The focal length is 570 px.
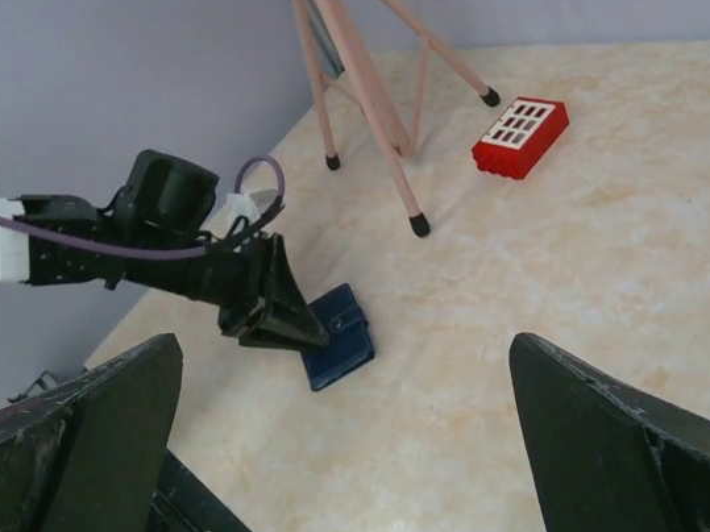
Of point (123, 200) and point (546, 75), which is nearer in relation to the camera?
point (123, 200)

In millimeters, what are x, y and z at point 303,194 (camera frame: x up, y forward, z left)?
(103, 818, 74)

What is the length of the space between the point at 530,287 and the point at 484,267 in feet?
0.188

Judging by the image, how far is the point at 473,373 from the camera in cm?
51.0

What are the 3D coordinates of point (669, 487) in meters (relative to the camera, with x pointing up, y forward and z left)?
(-0.029, 0.074, -0.042)

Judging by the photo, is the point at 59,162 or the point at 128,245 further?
the point at 59,162

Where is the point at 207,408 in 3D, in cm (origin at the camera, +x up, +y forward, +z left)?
(-15.9, 63.6, 16.5)

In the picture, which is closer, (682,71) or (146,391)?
(146,391)

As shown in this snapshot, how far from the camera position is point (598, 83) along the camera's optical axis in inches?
26.72

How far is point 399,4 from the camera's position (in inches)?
24.31

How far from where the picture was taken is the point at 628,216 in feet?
1.769

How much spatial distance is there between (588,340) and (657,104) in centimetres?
30.5

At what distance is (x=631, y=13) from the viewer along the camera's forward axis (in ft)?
2.224

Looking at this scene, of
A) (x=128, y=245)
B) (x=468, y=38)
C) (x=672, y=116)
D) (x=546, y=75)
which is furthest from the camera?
(x=468, y=38)

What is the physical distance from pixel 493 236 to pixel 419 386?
0.184m

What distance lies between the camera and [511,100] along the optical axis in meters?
0.734

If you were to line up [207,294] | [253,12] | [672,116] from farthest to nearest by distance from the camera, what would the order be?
1. [253,12]
2. [672,116]
3. [207,294]

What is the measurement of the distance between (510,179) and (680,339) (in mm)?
267

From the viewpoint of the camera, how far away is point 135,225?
478 millimetres

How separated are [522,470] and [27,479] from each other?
418 mm

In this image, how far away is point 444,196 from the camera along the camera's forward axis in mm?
677

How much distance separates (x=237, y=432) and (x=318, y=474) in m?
0.118

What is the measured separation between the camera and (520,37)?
0.801 metres
